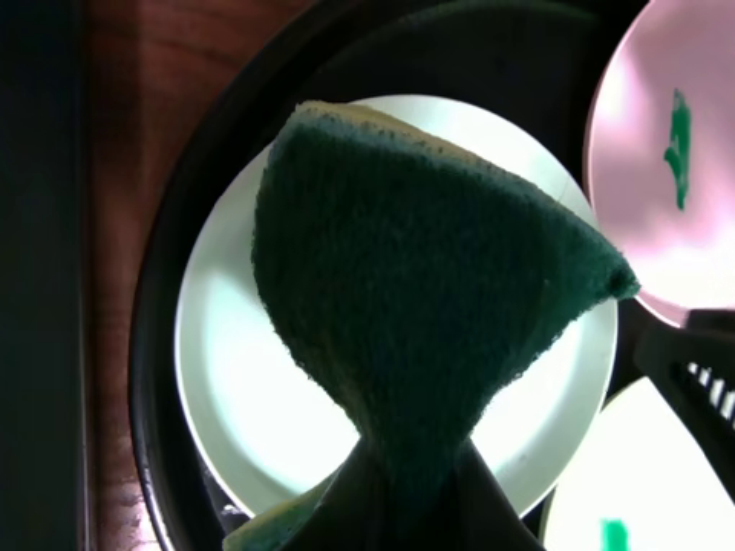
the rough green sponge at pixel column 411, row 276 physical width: 5.3 cm
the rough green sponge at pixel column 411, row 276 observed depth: 7.6 cm
